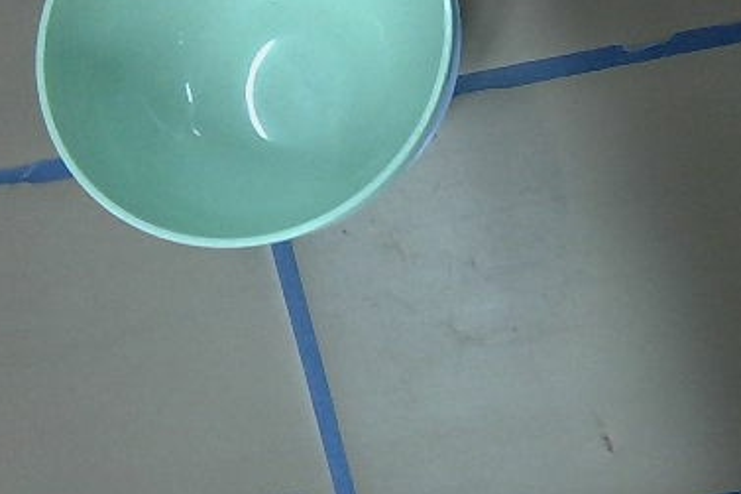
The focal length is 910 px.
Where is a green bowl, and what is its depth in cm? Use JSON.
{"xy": [248, 46], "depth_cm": 40.1}
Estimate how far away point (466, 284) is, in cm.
44.2
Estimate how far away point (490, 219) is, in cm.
43.4
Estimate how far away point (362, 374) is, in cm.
45.5
